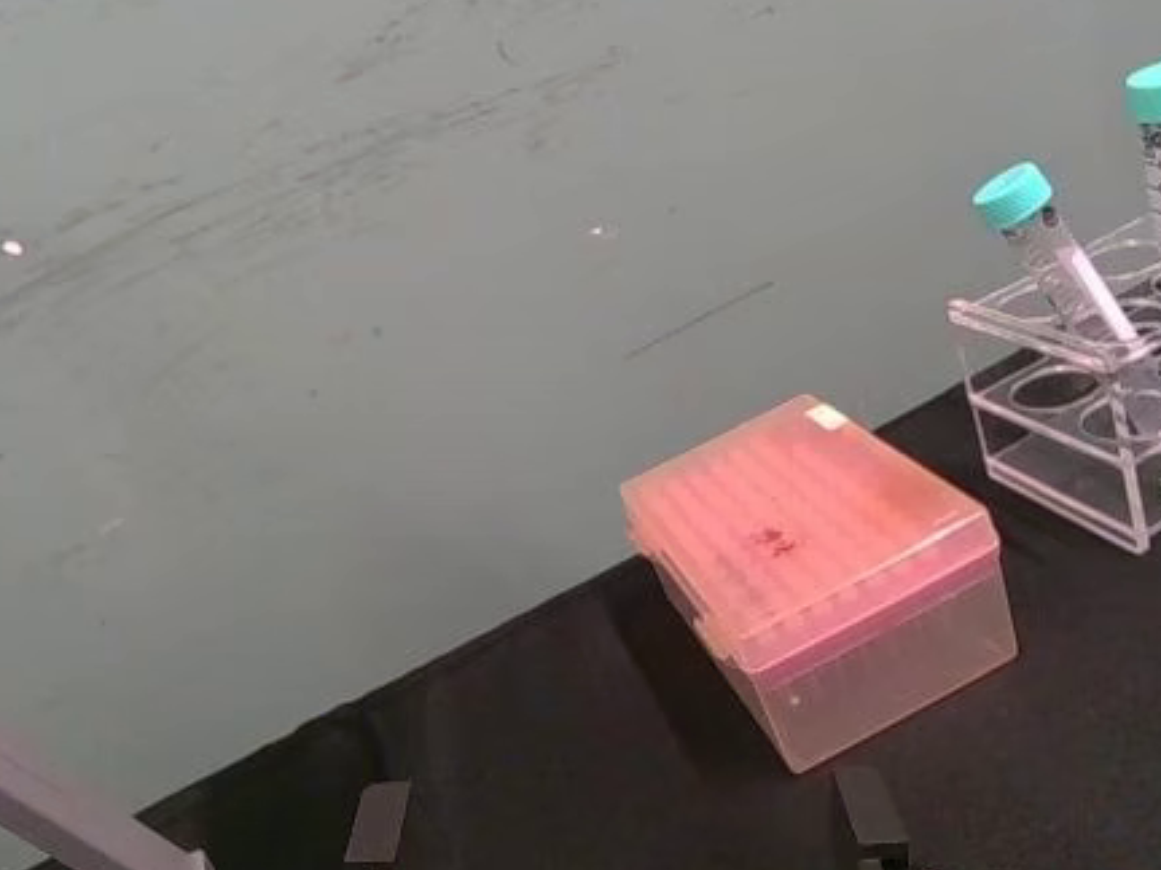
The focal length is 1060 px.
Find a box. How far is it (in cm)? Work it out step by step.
Location: (821, 613)
Opposite edges: (696, 638), (964, 494)
Size in pixels = √((964 − 696)² + (638 − 494)²) = 304 px
Real size ≈ 9.0 cm
Distance = focal length × real size ÷ size in pixels = 1060 × 9.0 ÷ 304 = 31.4 cm
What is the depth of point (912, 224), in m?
0.78
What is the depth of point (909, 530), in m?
0.31
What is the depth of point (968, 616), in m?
0.31
